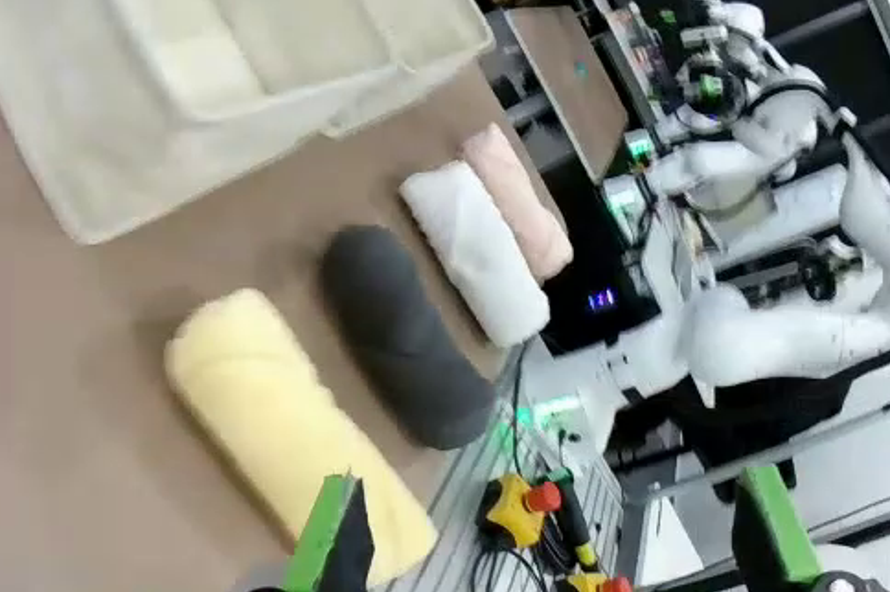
Operator: I'm about to grab the dark grey towel at 399,331. How wide is it? Answer in inches. No need to be exact.
Robot: 3
Operator: Taking depth into account, what's the distance between the pale yellow towel at 278,421 and the brown table at 30,403? Answer in inches. No need to be exact.
Robot: 6
Operator: Determine the length of the dark grey towel at 399,331. Answer in inches. No need to be exact.
Robot: 8
Operator: I need to know which is nearer the camera, the dark grey towel at 399,331 or the pale pink towel at 517,188.
Robot: dark grey towel
Operator: The brown table at 30,403 — depth? Answer in inches. No need to be exact.
Robot: 11
